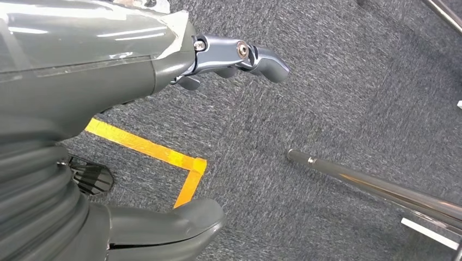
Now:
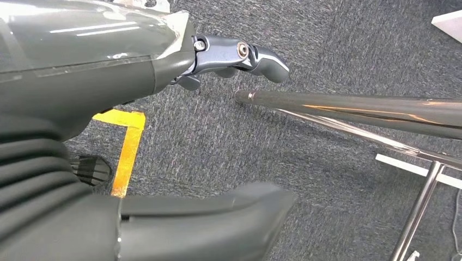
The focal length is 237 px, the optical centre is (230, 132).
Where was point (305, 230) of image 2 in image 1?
out of view
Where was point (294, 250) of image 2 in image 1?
out of view
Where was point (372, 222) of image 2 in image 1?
out of view
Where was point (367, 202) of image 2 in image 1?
out of view
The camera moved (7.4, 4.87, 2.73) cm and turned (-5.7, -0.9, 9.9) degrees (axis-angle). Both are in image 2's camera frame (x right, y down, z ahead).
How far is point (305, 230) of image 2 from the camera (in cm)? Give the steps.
Match in image 1: out of view, so can't triangulate
Depth by eye ≈ 96.4 cm
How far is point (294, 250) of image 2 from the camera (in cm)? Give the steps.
Match in image 1: out of view, so can't triangulate
Depth by eye ≈ 97.6 cm
